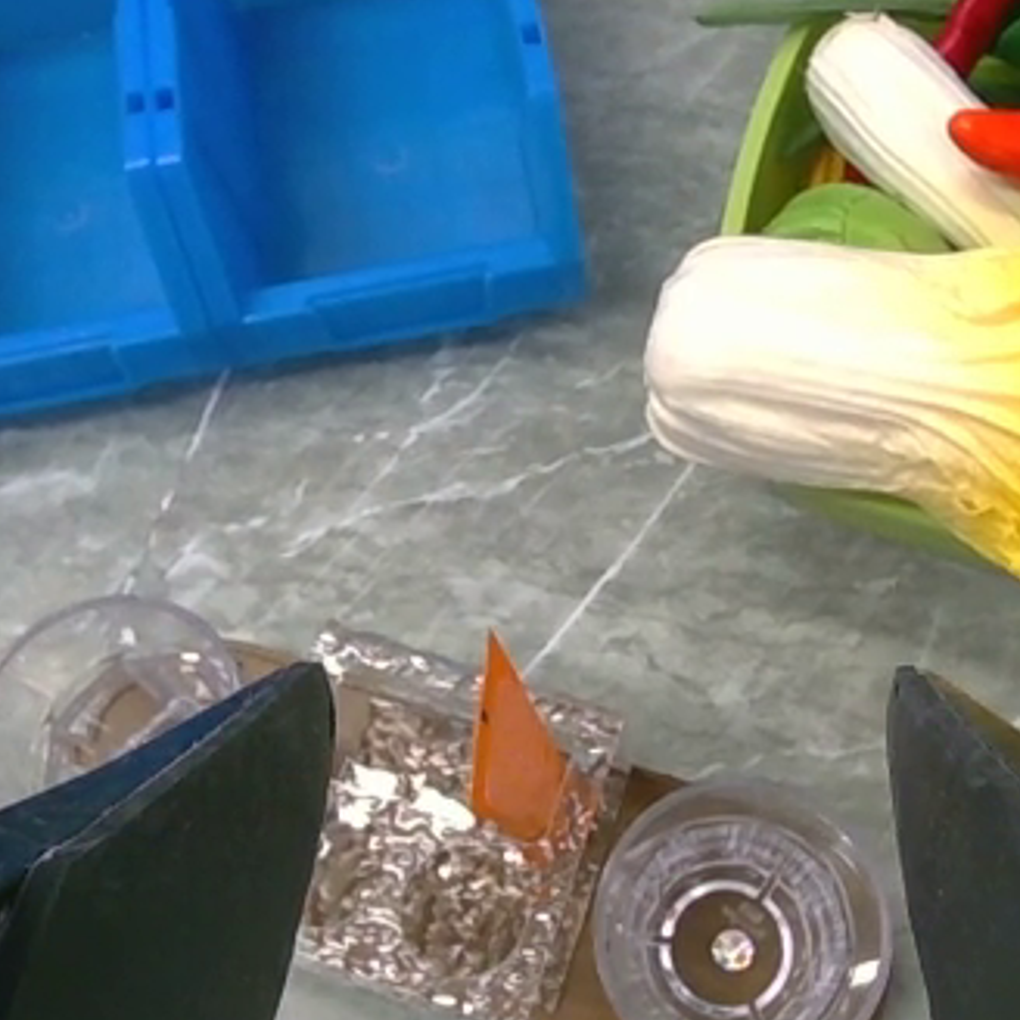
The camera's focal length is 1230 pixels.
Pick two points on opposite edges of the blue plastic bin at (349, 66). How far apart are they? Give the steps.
Real size ≈ 15.2 cm
Opposite edges: (146, 93), (542, 27)
Size in the image = √((542 - 146)² + (93 - 27)²) = 401 px
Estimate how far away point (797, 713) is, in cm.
48.3
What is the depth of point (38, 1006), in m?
0.079
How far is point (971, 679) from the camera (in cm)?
48.9
